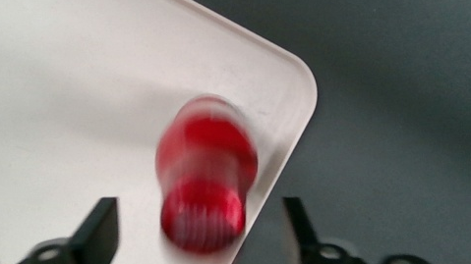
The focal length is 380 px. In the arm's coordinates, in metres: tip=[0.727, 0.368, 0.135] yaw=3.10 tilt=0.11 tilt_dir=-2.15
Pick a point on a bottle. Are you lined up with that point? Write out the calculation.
Bottle: at (206, 160)
Where the gripper would land: (195, 212)
Error right in the picture ≈ 0.006 m
Error up in the picture ≈ 0.025 m
Picture right, in the arm's axes = (cos(yaw), sin(yaw)) = (cos(3.10), sin(3.10)) = (-0.999, 0.042)
Picture up, in the arm's axes = (-sin(yaw), cos(yaw)) = (-0.042, -0.999)
Move = error right × picture right + error up × picture up = 0.006 × (-0.999, 0.042) + 0.025 × (-0.042, -0.999) = (-0.007, -0.025) m
New position = tip + move = (0.727, 0.368) + (-0.007, -0.025) = (0.720, 0.343) m
Distance to move = √((-0.007)² + (-0.025)²) = 0.026 m
Lined up (within 0.02 m)? 0.026 ≥ 0.02, so no
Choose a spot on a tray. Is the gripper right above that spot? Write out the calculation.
Tray: at (51, 62)
Where the gripper would land: (195, 212)
Error right in the picture ≈ -0.110 m
Error up in the picture ≈ 0.067 m
Picture right, in the arm's axes = (cos(yaw), sin(yaw)) = (cos(3.10), sin(3.10)) = (-0.999, 0.042)
Picture up, in the arm's axes = (-sin(yaw), cos(yaw)) = (-0.042, -0.999)
Move = error right × picture right + error up × picture up = -0.110 × (-0.999, 0.042) + 0.067 × (-0.042, -0.999) = (0.107, -0.072) m
New position = tip + move = (0.727, 0.368) + (0.107, -0.072) = (0.834, 0.296) m
Distance to move = √(0.107² + (-0.072)²) = 0.129 m
Lined up (within 0.02 m)? 0.129 ≥ 0.02, so no
